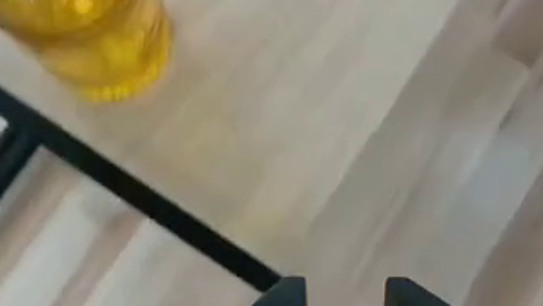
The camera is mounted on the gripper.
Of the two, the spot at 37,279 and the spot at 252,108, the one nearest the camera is the spot at 252,108.
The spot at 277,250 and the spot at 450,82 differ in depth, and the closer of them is the spot at 277,250.
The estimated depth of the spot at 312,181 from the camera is 285 mm.
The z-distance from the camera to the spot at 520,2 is 461 mm.
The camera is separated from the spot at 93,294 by 420 mm.
